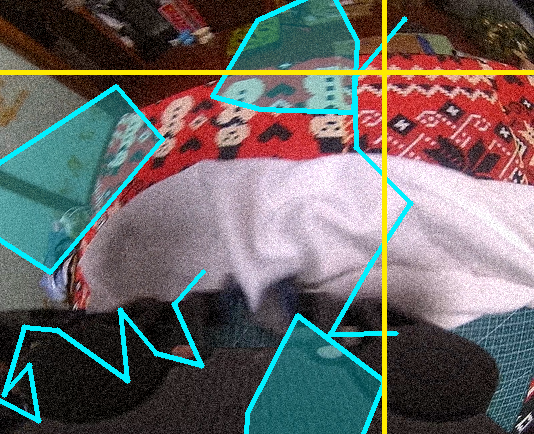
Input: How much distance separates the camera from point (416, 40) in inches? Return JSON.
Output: {"value_in": 31.6}
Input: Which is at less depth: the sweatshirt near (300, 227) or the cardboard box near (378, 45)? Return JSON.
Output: {"value": "sweatshirt"}
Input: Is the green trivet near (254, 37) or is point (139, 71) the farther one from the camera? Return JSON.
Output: {"value": "point (139, 71)"}
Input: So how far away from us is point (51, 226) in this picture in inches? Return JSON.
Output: {"value_in": 42.7}
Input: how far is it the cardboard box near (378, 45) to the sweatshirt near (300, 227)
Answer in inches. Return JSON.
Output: {"value_in": 48.6}
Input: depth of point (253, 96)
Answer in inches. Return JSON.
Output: {"value_in": 13.1}
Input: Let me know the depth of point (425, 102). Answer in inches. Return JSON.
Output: {"value_in": 9.0}
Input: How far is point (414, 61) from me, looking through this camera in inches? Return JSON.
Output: {"value_in": 9.7}
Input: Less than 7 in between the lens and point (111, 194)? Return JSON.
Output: {"value": false}
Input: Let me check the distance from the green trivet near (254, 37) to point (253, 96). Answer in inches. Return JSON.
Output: {"value_in": 51.2}
